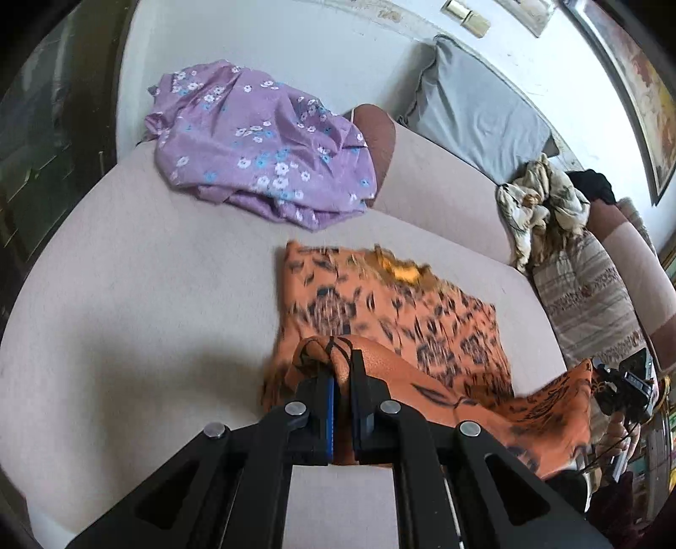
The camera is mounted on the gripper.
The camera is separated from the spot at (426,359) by 14.5 inches.
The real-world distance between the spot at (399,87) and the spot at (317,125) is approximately 15.7 inches.
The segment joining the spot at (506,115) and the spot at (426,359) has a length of 33.9 inches.
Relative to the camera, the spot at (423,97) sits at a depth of 22.9 inches.
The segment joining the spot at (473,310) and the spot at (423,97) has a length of 24.5 inches.
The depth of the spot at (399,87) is 25.3 inches.
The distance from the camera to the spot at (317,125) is 20.2 inches.
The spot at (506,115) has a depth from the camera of 23.3 inches.
